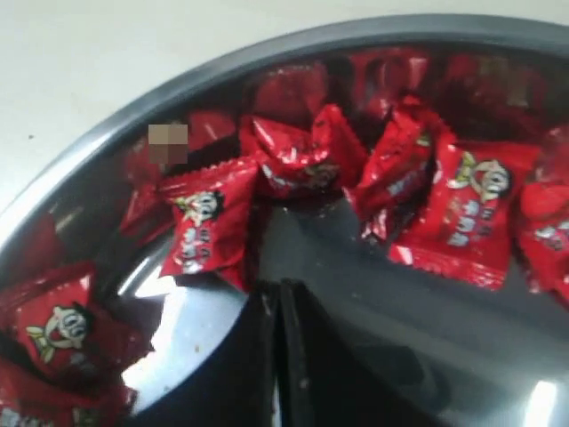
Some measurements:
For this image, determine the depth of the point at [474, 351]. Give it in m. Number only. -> 0.115
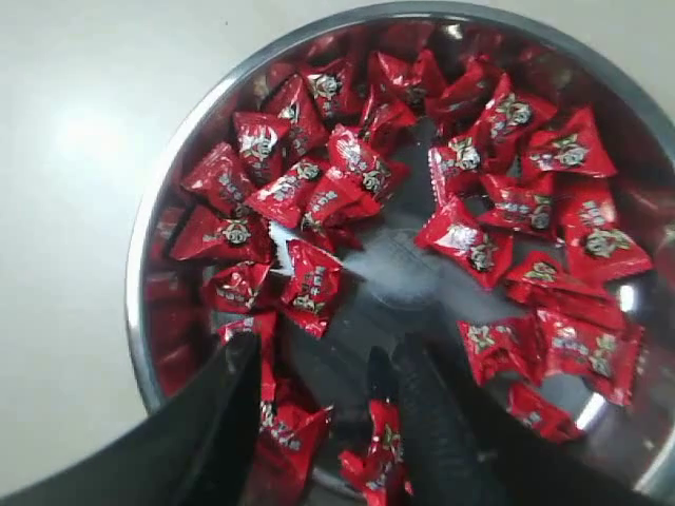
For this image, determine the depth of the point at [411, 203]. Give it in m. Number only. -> 0.244
